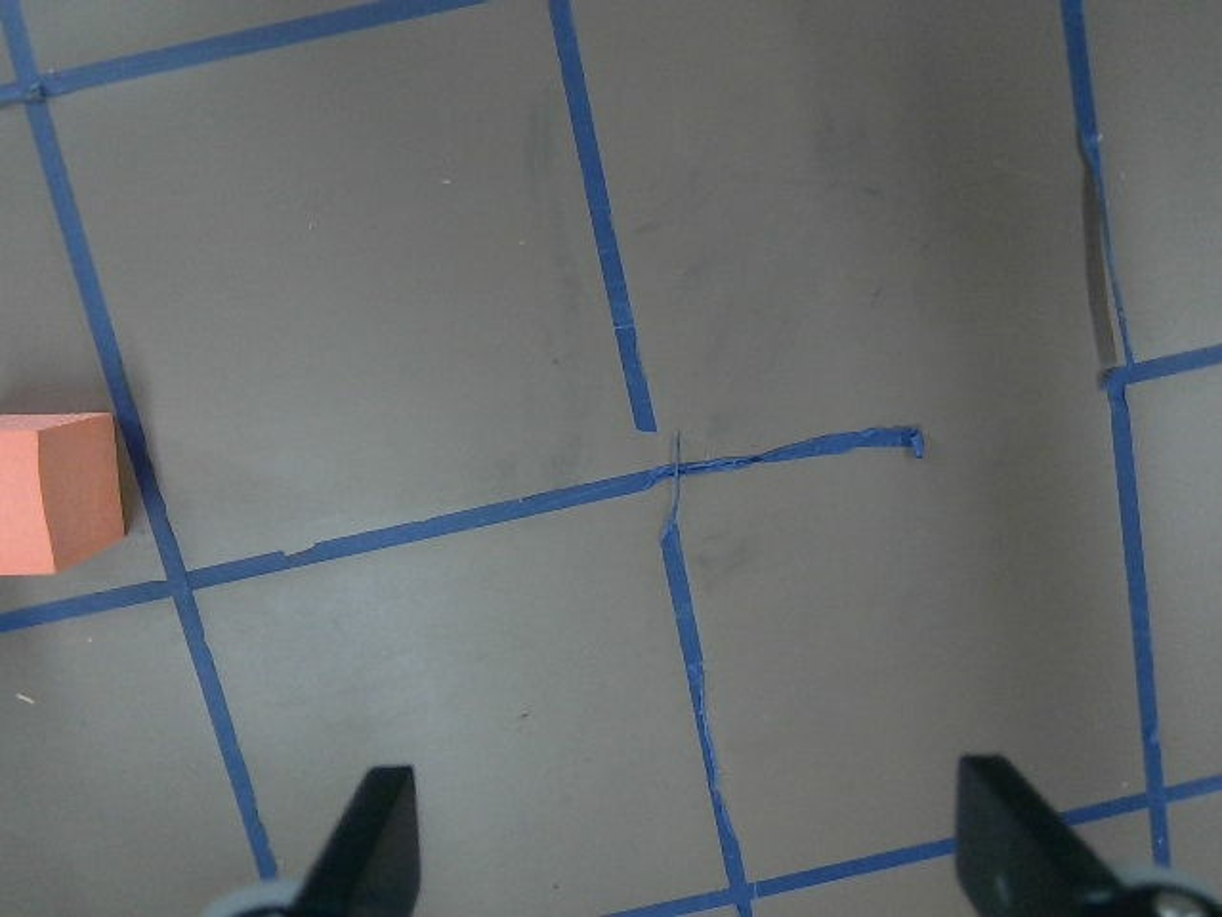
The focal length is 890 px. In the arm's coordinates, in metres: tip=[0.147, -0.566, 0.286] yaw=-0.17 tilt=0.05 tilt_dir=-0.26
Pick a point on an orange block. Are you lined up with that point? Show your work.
Orange block: pixel (62, 511)
Where the gripper would land: (614, 515)
Error right in the image ≈ -0.242 m
Error up in the image ≈ 0.018 m
Image right, in the arm's axes = (cos(yaw), sin(yaw)) = (cos(-0.17), sin(-0.17)) = (0.986, -0.169)
Image up, in the arm's axes = (-sin(yaw), cos(yaw)) = (0.169, 0.986)
Move = error right × image right + error up × image up = -0.242 × (0.986, -0.169) + 0.018 × (0.169, 0.986) = (-0.236, 0.059) m
Target = tip + move = (0.147, -0.566) + (-0.236, 0.059) = (-0.089, -0.507) m
Length of the move = √((-0.236)² + 0.059²) = 0.243 m
Lined up (within 0.02 m)? 0.243 ≥ 0.02, so no
